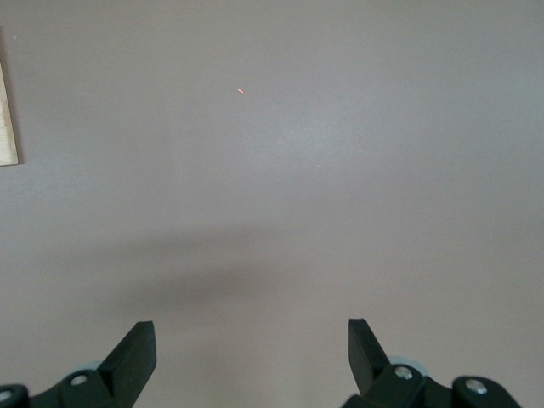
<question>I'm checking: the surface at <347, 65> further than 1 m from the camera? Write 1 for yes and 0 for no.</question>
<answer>0</answer>
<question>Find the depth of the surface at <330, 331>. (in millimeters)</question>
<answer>634 mm</answer>
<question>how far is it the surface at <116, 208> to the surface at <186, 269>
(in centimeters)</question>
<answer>17.1 cm</answer>
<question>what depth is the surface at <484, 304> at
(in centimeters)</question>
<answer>63.9 cm</answer>
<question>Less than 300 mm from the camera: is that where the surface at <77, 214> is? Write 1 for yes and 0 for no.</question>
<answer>0</answer>
